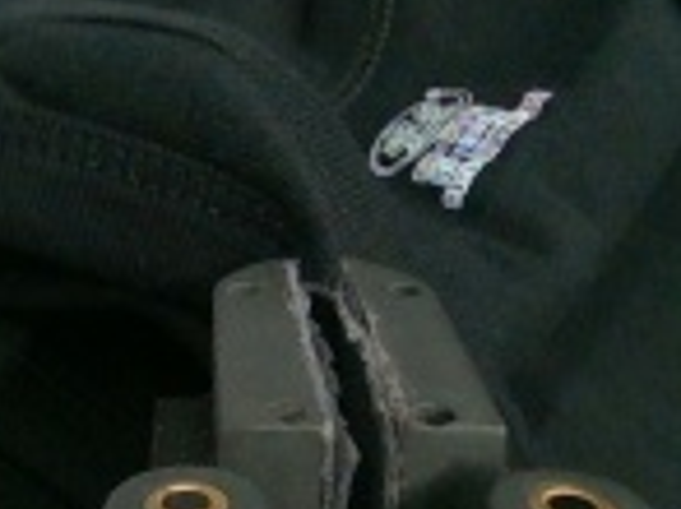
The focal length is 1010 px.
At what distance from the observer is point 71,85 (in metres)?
0.126

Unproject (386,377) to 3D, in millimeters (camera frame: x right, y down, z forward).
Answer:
(4, 11, 87)

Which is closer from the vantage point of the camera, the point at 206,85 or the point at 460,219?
the point at 206,85

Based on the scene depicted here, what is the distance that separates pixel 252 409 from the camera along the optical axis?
0.266ft

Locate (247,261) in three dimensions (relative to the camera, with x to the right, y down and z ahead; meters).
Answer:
(-0.012, 0.001, 0.122)

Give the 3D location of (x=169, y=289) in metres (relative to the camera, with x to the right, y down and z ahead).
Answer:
(-0.022, 0.004, 0.124)

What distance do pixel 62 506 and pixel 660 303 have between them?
0.152 meters

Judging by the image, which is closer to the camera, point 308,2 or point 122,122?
point 122,122

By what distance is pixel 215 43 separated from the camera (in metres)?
0.127

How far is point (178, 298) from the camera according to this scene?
0.124 m

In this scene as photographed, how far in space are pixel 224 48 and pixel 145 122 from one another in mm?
14

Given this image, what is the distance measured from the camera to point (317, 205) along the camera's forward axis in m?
0.120

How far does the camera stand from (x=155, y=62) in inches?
4.84

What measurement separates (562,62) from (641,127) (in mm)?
18

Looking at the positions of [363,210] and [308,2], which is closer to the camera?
[363,210]

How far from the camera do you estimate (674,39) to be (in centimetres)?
19.4

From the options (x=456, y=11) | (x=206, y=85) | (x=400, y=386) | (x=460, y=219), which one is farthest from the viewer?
(x=456, y=11)

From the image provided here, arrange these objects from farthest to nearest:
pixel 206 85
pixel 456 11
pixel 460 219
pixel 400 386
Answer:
pixel 456 11
pixel 460 219
pixel 206 85
pixel 400 386

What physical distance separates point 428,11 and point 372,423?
133 mm

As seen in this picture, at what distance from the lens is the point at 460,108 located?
0.600 feet

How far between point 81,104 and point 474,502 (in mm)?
74

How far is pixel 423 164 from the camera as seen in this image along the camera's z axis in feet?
0.568

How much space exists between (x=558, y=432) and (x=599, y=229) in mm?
52
